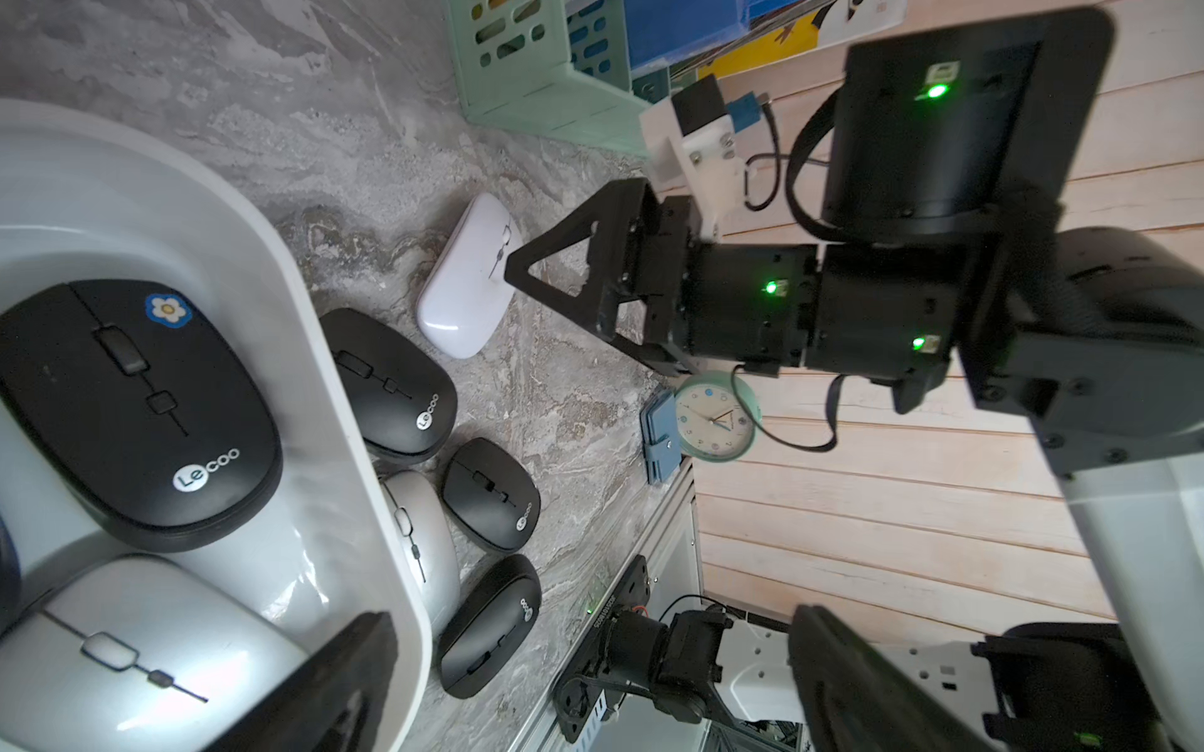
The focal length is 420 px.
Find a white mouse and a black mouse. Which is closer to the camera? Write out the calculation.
White mouse: pixel (466, 296), depth: about 26.4 cm
Black mouse: pixel (491, 625), depth: about 29.3 cm
Comparison: 26.4 < 29.3
Closer to the camera: white mouse
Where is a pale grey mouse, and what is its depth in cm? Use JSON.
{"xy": [135, 662], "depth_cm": 14.7}
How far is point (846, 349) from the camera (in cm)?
17.9
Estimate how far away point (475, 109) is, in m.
0.277
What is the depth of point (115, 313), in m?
0.143
